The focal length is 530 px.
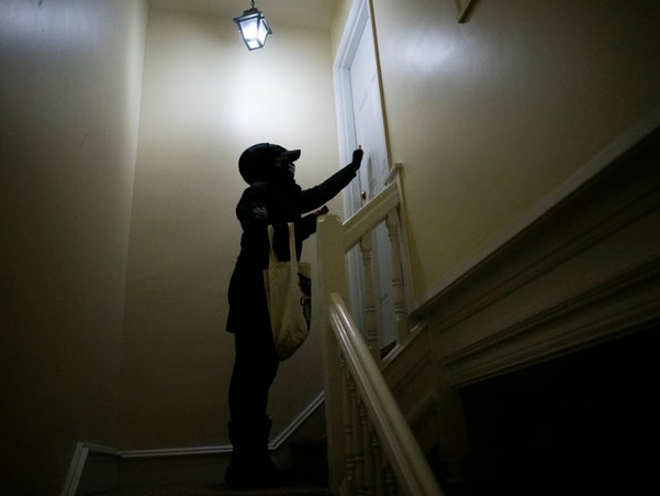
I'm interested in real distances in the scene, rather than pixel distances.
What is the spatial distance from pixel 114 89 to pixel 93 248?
901 millimetres

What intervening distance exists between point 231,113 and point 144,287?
1.32 meters

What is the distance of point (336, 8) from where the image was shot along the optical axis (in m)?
3.94

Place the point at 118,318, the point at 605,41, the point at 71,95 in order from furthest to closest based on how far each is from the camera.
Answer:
the point at 118,318, the point at 71,95, the point at 605,41

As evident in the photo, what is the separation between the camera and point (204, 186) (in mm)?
3323

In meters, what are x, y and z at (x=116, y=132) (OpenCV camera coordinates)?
(-1.09, -0.59, 2.72)

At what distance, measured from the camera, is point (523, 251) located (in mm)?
1449

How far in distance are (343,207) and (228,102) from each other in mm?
1059

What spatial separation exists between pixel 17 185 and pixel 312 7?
10.1ft

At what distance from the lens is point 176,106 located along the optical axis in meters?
3.52

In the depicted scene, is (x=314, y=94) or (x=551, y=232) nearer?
(x=551, y=232)

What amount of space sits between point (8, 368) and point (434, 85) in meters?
1.73

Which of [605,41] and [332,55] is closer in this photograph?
[605,41]

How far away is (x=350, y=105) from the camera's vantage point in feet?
12.3

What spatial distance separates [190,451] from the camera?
2.68 m

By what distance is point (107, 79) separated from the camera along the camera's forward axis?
2512mm

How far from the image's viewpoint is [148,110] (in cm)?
347

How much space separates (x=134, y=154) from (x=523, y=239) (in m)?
2.59

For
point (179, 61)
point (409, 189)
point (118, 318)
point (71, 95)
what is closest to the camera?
point (71, 95)

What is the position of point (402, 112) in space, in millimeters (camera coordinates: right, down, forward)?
(337, -627, 2457)

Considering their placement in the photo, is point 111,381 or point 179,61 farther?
point 179,61

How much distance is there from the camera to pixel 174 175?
331cm

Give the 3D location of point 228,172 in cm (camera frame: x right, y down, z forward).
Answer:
(-65, -48, 339)
